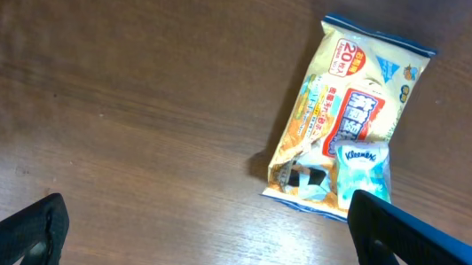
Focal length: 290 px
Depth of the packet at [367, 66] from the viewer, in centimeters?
31.6 centimetres.
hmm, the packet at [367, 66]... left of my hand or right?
Right.
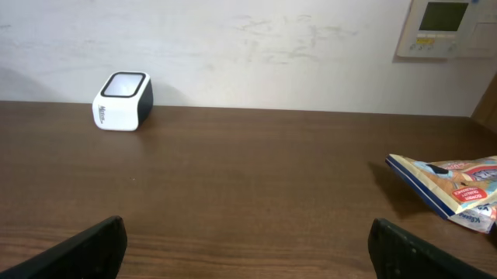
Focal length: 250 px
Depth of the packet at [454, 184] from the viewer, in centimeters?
27.7 centimetres.
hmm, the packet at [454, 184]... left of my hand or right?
Right.
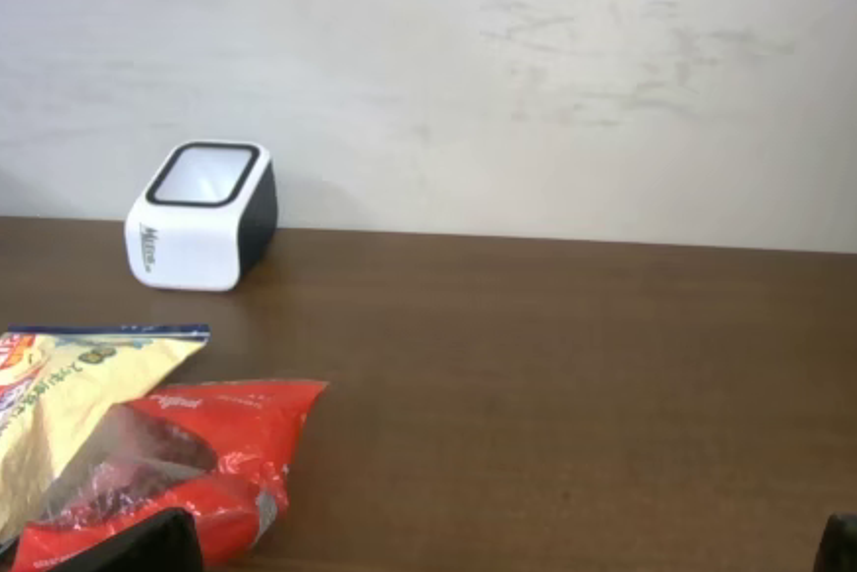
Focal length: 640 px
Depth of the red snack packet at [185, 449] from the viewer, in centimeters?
29.7 centimetres.
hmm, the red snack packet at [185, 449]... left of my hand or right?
Left.
